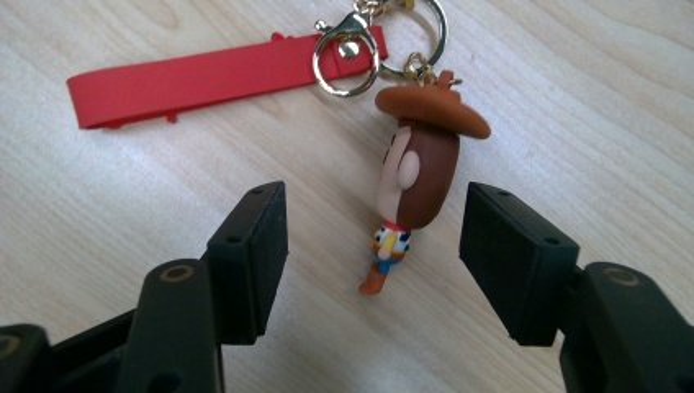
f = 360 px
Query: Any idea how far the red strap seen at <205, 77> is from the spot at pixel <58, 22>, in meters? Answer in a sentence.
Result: Measured in 3D, the distance from the red strap seen at <205, 77> to the spot at pixel <58, 22> is 0.059 m.
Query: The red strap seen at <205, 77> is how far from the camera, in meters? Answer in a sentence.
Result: The red strap seen at <205, 77> lies at roughly 0.119 m from the camera.
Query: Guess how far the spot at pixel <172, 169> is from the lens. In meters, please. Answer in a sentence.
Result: In camera coordinates, the spot at pixel <172, 169> has a depth of 0.130 m.
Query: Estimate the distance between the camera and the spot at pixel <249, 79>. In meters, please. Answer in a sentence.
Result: The distance from the camera to the spot at pixel <249, 79> is 0.122 m.
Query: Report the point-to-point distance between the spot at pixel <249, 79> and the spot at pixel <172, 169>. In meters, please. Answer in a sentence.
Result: The direct distance between the spot at pixel <249, 79> and the spot at pixel <172, 169> works out to 0.044 m.
